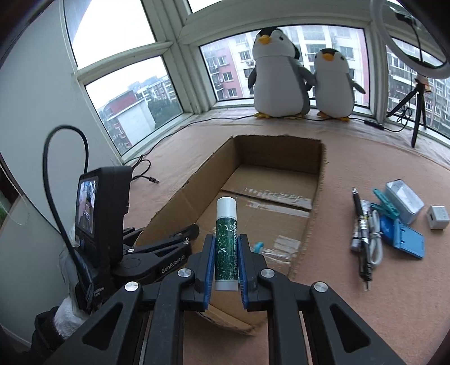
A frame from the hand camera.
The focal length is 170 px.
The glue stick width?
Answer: 1.4 cm
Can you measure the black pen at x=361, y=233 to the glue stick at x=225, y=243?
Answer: 16.7 cm
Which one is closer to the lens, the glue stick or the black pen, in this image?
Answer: The glue stick
